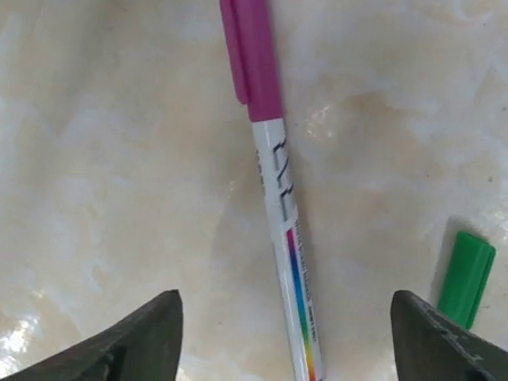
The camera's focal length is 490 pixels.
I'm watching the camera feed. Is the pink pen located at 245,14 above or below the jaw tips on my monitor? The pink pen located at 245,14 appears above the jaw tips in the shot.
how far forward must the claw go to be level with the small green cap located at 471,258 Something like 1.6 centimetres.
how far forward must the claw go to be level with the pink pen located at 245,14 Something like 6.4 centimetres.
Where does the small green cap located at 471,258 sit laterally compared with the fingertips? About 6.0 centimetres to the right, I think.
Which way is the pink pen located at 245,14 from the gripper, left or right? Hmm, left.
